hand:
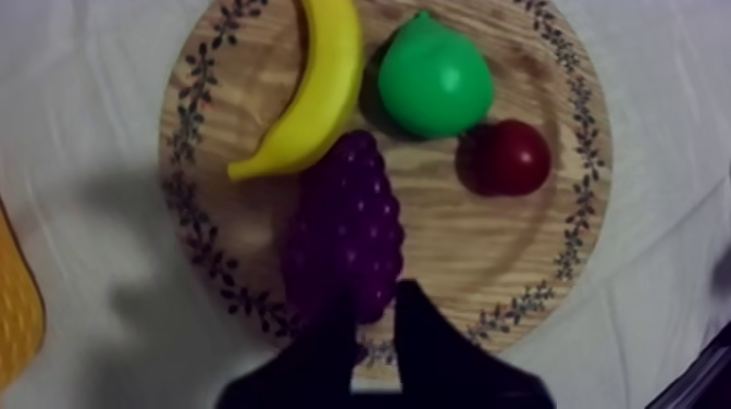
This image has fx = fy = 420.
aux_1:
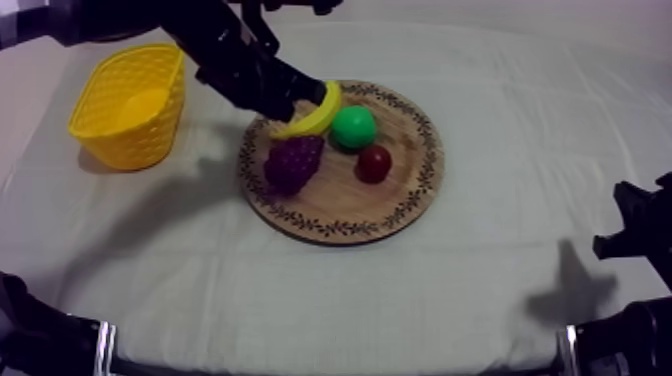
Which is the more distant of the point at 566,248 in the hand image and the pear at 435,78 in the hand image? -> point at 566,248 in the hand image
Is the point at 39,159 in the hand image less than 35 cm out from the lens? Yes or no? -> yes
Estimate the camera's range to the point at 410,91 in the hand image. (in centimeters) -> 22.5
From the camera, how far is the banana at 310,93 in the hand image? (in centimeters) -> 23.5
